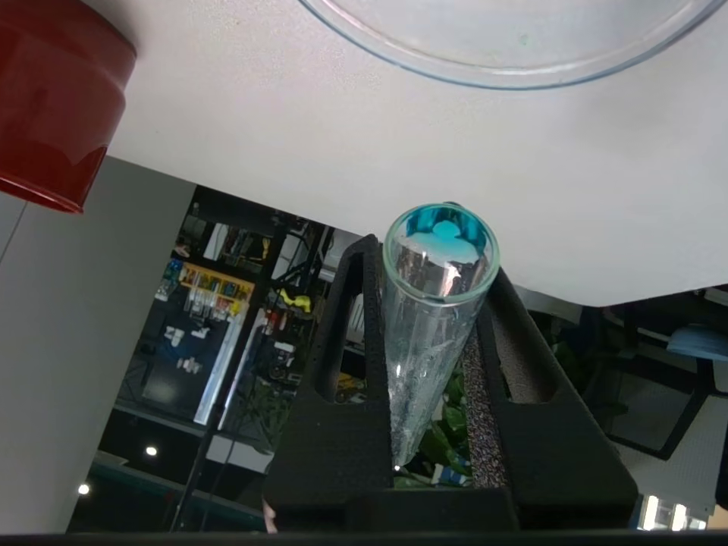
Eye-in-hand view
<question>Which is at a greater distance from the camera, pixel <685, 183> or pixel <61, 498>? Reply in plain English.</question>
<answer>In this photo, of pixel <685, 183> and pixel <61, 498>, the more distant one is pixel <61, 498>.</answer>
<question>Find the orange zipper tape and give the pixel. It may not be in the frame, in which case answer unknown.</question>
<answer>unknown</answer>
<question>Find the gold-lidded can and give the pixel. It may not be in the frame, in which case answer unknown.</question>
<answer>unknown</answer>
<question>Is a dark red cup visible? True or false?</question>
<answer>true</answer>
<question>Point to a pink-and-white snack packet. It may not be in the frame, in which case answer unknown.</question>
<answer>unknown</answer>
